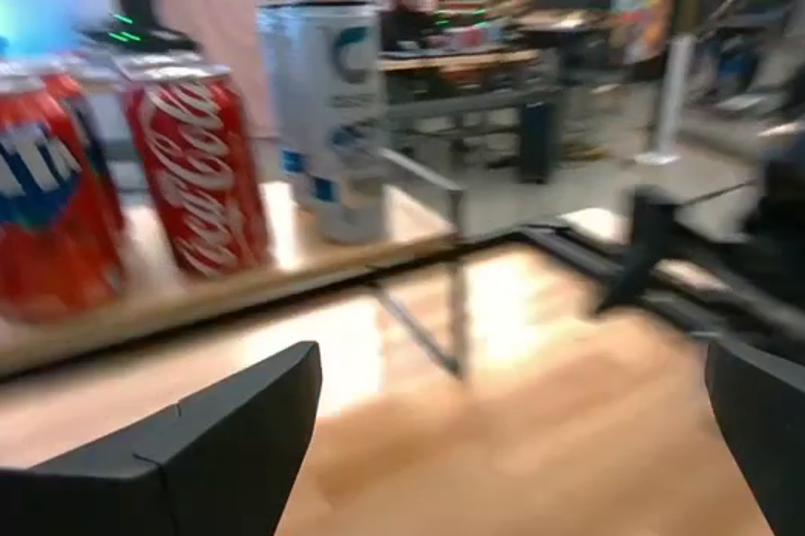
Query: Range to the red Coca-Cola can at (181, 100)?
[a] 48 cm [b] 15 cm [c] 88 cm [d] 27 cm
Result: d
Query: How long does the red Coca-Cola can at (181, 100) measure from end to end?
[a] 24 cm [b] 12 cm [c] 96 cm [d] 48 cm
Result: b
